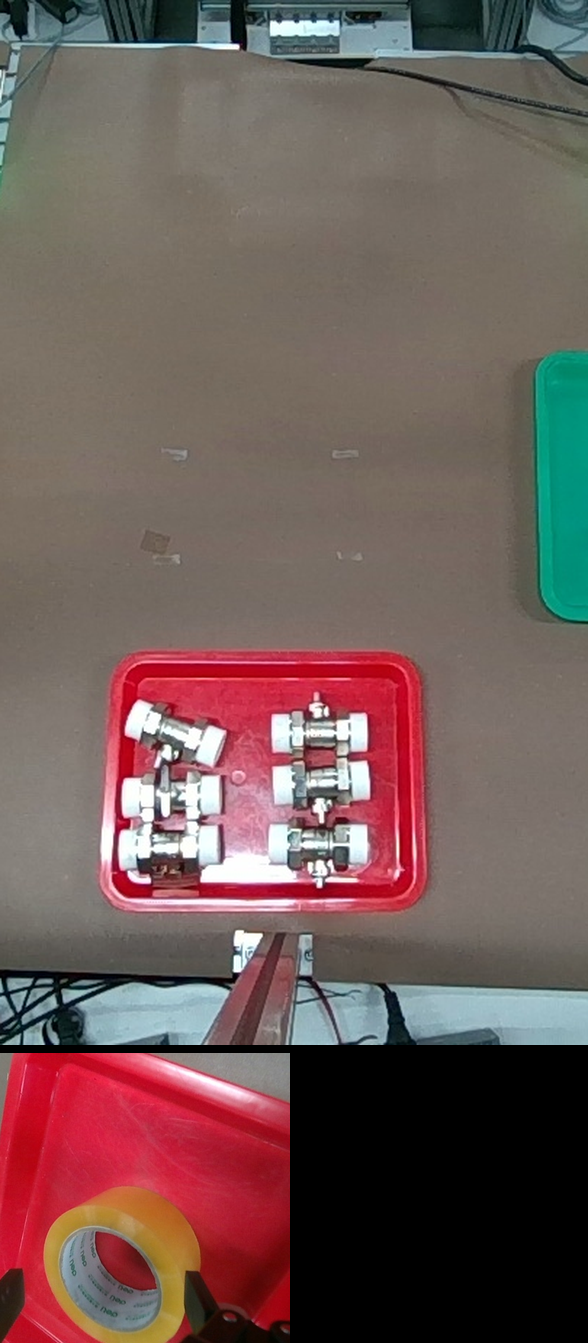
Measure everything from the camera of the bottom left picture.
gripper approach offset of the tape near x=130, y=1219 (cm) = 1.1
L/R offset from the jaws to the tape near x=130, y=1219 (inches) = right 0.6
